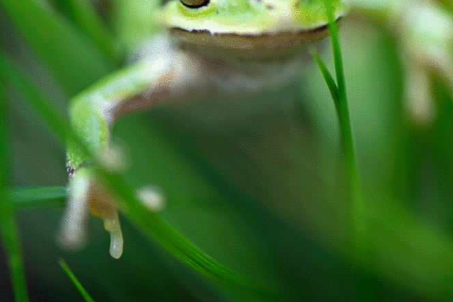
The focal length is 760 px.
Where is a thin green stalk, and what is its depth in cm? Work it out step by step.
Location: (344, 138)
Opposite edges: (325, 1), (359, 256)
Apparent size = sqrt((359 - 325)^2 + (256 - 1)^2) = 257 px
Real size ≈ 1.6 cm
Depth = focal length * real size / apparent size = 760 * 1.6 / 257 = 4.7 cm
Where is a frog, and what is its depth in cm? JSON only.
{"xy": [257, 44], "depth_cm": 5.5}
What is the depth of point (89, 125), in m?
0.055
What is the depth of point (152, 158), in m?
0.071
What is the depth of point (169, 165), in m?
0.072
